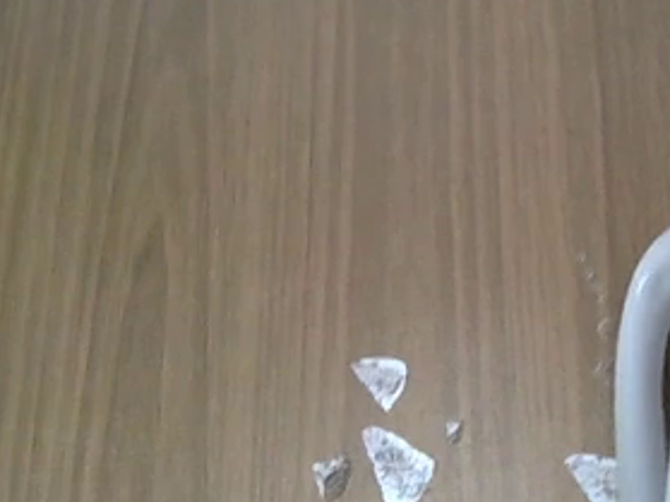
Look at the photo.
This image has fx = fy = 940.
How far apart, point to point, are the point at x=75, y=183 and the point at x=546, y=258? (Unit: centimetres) 13.6
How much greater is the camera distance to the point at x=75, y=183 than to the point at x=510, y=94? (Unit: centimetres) 7.3
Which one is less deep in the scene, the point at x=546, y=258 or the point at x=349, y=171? point at x=546, y=258
